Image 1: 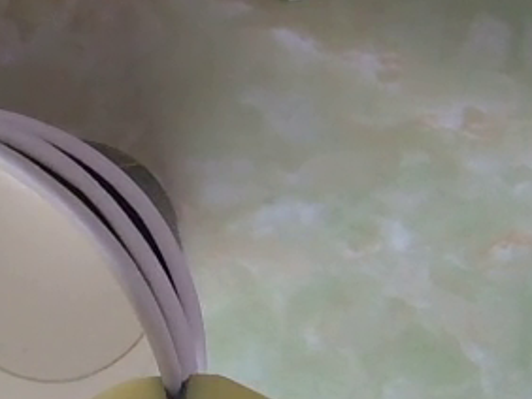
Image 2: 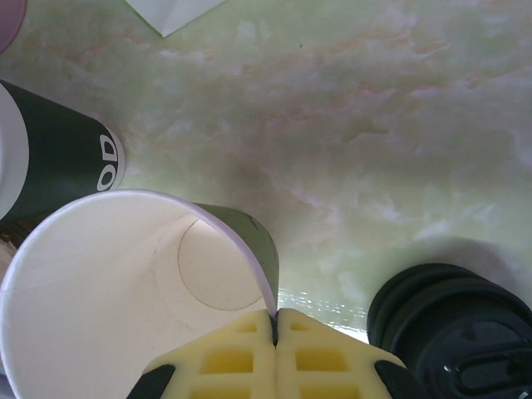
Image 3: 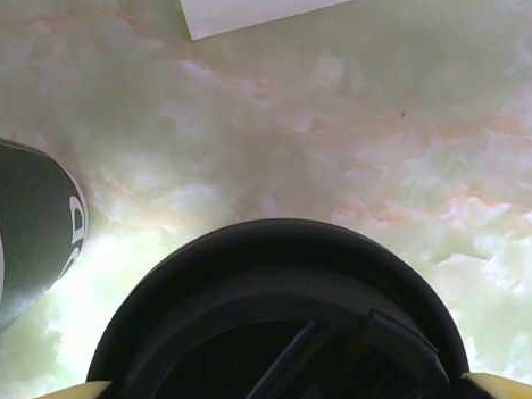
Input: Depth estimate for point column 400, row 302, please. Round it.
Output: About 10 centimeters from the camera.
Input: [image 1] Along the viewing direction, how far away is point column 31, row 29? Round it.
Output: 22 centimeters, roughly.
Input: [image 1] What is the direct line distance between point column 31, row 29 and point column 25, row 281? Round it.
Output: Best guess: 8 centimeters.
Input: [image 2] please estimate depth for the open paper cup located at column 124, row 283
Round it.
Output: About 15 centimeters.
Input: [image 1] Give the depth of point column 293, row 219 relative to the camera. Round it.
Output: 23 centimeters or so.
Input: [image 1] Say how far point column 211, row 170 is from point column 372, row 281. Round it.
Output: approx 6 centimeters
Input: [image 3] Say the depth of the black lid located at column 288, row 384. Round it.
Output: The camera is 9 centimeters from the black lid located at column 288, row 384.
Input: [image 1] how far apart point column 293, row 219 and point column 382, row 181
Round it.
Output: Just about 3 centimeters.
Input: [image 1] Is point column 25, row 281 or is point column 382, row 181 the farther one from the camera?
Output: I think point column 382, row 181.
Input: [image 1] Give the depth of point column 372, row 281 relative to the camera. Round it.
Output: It's about 24 centimeters away.
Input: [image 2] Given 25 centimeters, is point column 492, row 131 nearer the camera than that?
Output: yes
